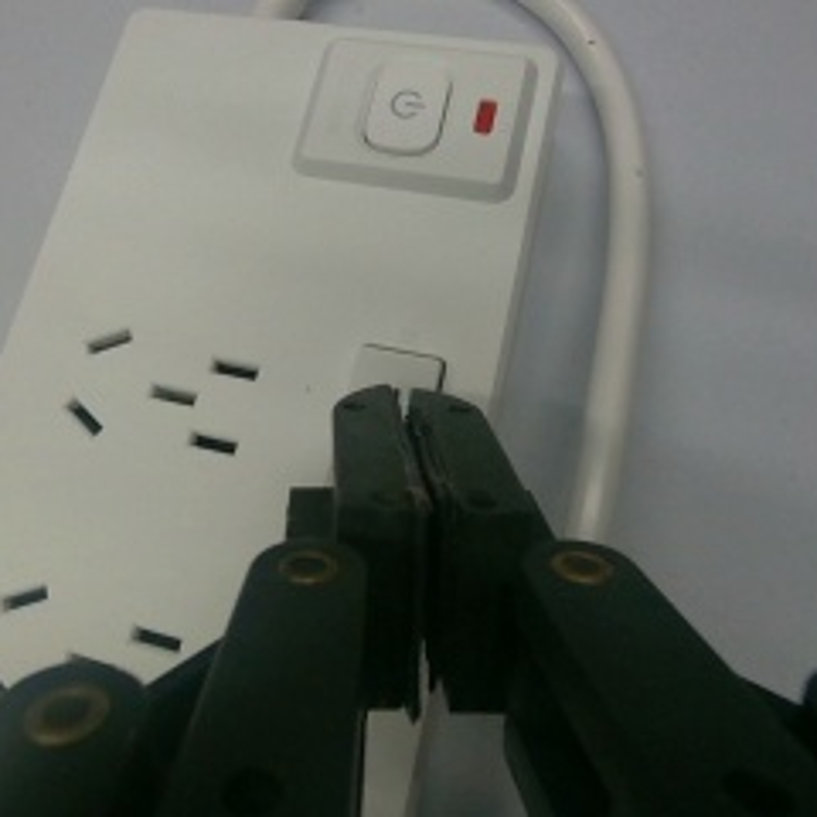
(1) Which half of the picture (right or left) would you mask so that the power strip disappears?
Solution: left
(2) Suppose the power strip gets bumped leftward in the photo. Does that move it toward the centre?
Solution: no
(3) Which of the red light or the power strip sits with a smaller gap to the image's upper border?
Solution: the red light
